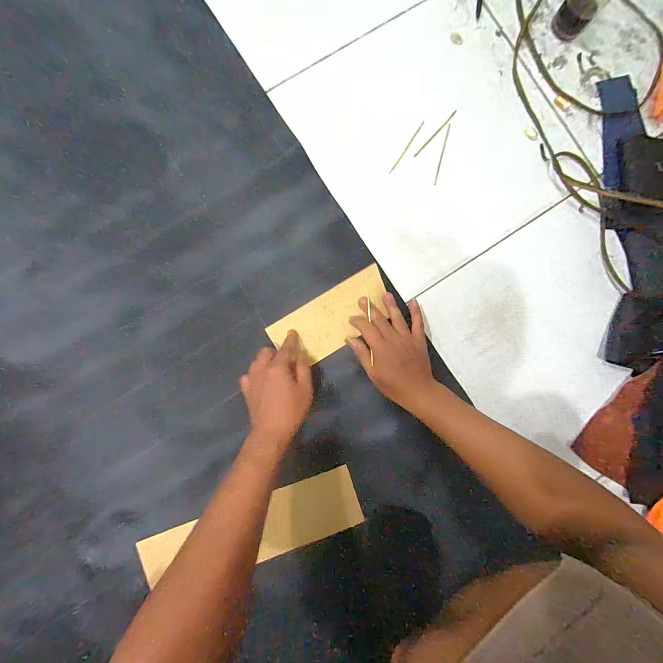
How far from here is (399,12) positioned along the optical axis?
492 millimetres

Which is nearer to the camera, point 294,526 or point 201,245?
point 294,526

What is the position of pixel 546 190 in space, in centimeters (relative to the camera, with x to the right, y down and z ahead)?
(35.0, -22.9, 49.5)

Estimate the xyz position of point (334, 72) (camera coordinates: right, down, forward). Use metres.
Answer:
(0.004, -0.423, 0.497)

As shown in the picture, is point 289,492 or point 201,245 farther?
point 201,245

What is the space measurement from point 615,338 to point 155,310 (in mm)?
735

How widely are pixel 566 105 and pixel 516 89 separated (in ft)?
0.29

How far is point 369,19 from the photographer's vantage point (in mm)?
492

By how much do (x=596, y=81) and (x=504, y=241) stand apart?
31.8 cm

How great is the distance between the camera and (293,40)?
49.2cm

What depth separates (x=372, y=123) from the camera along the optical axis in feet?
1.62

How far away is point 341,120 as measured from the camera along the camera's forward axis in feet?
1.62

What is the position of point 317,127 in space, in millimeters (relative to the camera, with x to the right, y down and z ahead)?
(-22, -327, 487)

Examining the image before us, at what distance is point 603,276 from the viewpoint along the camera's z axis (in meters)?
0.49

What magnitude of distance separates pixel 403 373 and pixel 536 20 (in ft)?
2.04

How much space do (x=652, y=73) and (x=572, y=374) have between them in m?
0.51

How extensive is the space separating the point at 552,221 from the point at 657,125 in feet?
0.81

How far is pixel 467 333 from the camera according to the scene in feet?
1.58

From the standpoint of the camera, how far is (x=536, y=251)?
18.98 inches

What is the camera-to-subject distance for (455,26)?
0.49 meters
